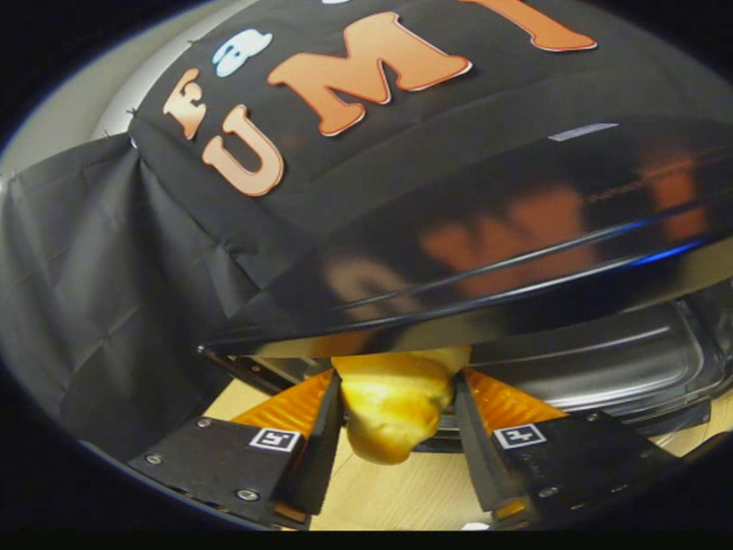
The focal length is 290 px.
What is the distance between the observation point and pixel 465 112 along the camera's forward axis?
0.458 metres

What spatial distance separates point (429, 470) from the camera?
18.0 cm

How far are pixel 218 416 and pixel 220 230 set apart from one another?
0.791 meters

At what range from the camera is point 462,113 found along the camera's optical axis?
462 mm

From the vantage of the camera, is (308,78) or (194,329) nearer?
(308,78)

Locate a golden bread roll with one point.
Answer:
(391,406)

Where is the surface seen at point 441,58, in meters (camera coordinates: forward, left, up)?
(0.390, -0.126, 0.471)

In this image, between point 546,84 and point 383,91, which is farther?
point 383,91

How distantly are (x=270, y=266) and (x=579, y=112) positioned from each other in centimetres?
106.5

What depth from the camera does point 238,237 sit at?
39.03 inches

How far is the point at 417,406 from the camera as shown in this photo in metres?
0.111

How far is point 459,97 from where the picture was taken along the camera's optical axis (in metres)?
0.440

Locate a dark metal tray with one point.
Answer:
(603, 360)

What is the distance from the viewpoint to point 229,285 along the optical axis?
1048 millimetres

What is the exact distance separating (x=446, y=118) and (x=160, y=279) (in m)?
1.074

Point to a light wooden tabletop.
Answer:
(391,490)

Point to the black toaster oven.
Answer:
[497, 232]

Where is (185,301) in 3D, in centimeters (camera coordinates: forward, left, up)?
(93.7, 67.9, -11.4)

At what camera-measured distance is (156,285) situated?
87.3 cm

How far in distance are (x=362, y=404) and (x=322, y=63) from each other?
2.294 feet

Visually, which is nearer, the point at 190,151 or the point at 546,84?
the point at 546,84
